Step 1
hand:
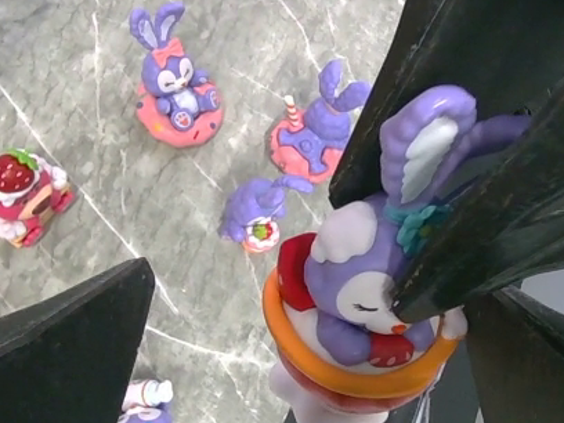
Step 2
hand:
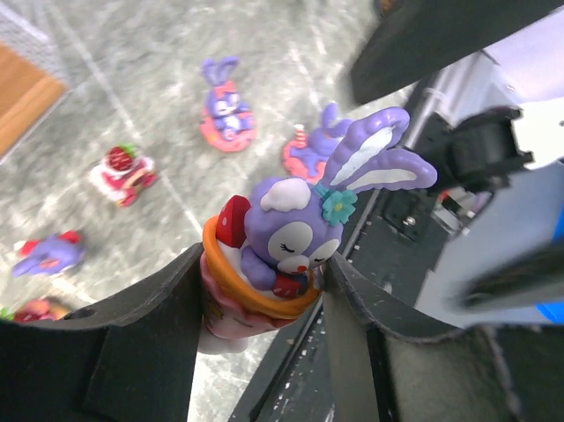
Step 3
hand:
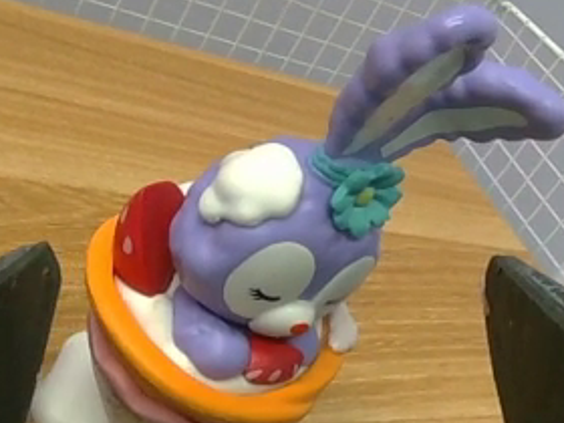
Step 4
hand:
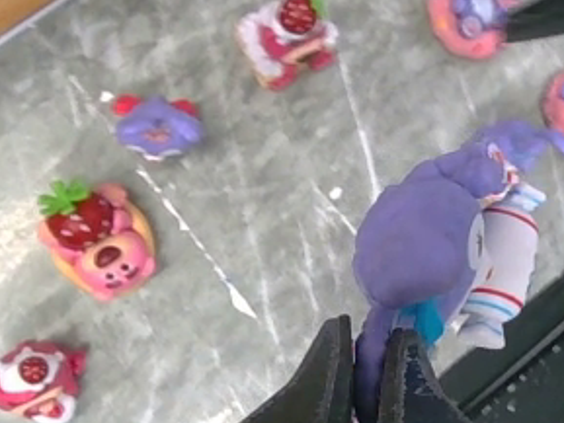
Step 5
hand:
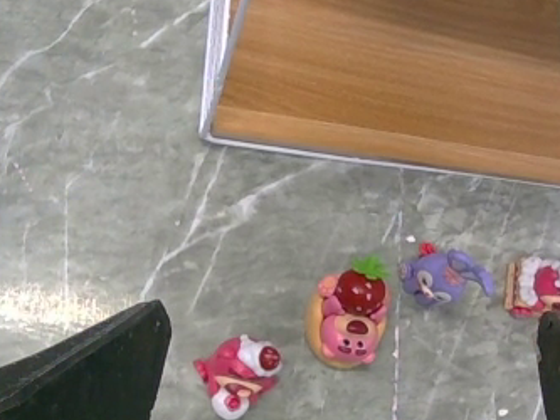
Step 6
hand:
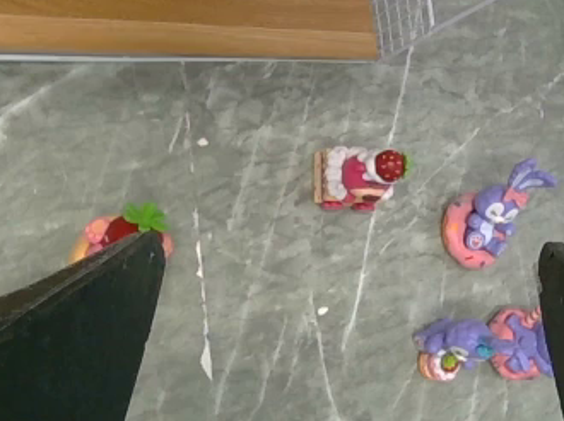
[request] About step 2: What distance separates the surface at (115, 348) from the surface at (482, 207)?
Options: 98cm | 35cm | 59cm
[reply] 59cm
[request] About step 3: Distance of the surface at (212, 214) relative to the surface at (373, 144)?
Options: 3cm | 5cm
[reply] 3cm
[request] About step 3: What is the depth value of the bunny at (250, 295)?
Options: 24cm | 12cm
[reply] 12cm
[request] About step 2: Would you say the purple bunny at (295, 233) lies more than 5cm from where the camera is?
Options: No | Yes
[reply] Yes
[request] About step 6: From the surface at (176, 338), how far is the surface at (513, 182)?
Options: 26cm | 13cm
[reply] 26cm
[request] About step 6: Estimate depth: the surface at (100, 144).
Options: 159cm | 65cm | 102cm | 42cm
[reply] 42cm
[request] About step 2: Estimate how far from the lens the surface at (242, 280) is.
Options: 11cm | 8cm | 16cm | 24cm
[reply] 11cm
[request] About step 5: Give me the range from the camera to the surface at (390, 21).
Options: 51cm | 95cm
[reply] 51cm
